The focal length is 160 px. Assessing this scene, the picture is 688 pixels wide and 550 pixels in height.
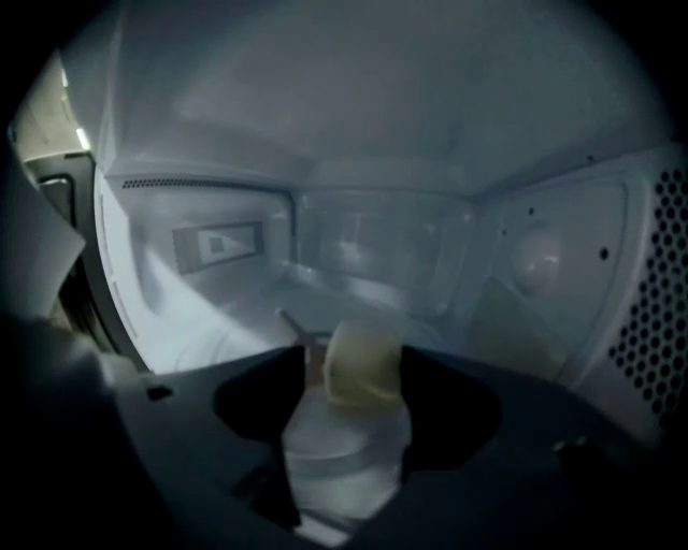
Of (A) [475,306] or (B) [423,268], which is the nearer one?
(A) [475,306]

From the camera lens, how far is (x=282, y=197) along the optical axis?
23.5 centimetres

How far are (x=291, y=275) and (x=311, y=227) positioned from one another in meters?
0.095

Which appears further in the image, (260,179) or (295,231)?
(295,231)

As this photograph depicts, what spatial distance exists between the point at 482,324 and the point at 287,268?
0.957 feet

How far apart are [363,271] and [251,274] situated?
0.590 ft

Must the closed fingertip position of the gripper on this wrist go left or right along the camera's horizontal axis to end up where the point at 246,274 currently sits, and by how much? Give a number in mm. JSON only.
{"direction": "left", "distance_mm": 145}

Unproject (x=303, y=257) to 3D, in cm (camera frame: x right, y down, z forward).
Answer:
(-7.8, -2.8, 29.3)

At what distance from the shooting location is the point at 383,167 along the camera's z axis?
0.522 ft

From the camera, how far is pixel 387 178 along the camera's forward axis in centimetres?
17.7

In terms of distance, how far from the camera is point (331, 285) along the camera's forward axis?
11.07 inches

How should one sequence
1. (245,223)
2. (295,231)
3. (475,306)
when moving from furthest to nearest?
(295,231), (245,223), (475,306)

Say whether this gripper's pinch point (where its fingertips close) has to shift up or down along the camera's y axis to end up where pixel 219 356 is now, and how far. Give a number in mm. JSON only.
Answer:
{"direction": "down", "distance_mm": 34}

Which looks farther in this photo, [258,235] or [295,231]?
[295,231]

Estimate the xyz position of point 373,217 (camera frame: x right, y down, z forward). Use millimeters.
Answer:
(40, -79, 224)

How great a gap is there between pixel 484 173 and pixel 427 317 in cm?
19.5

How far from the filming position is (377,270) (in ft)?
0.824

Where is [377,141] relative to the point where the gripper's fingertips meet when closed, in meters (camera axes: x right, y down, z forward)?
(0.036, -0.172, 0.016)

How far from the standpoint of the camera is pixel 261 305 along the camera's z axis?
0.709ft

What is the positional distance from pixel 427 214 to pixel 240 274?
0.908 feet

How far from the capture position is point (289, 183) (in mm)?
207

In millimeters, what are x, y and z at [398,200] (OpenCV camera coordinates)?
(70, -97, 201)

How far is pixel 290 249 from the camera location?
11.14 inches

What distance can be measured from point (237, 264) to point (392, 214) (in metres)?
0.234

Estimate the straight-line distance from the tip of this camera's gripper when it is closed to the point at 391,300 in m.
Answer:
0.162

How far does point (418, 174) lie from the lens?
15.5 centimetres

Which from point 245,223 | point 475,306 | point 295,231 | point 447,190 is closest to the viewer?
point 475,306
